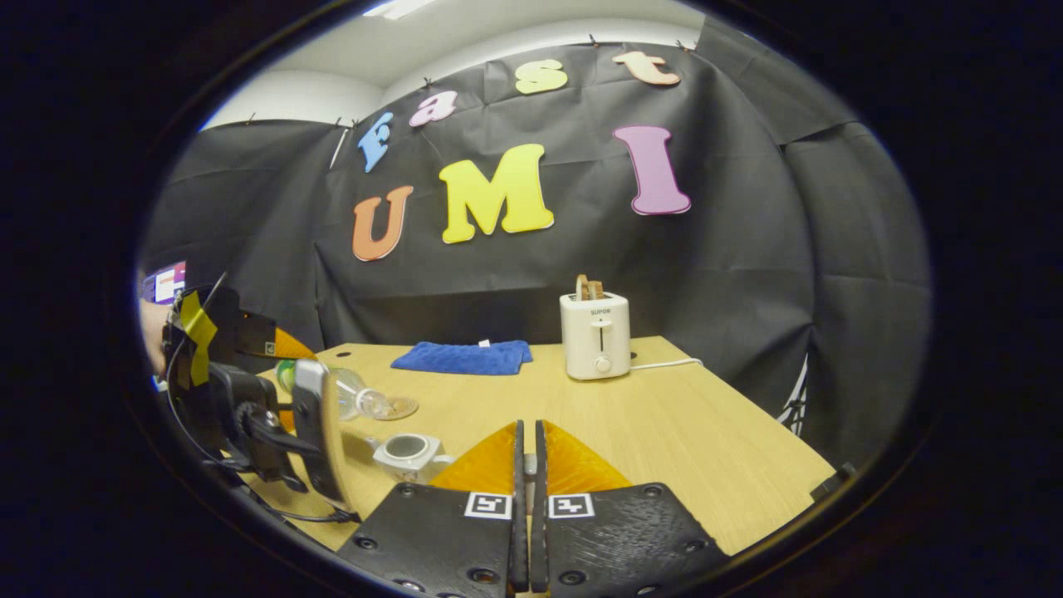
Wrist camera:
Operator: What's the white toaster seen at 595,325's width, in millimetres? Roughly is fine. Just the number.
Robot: 125
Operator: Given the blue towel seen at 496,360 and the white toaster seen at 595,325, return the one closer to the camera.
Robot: white toaster
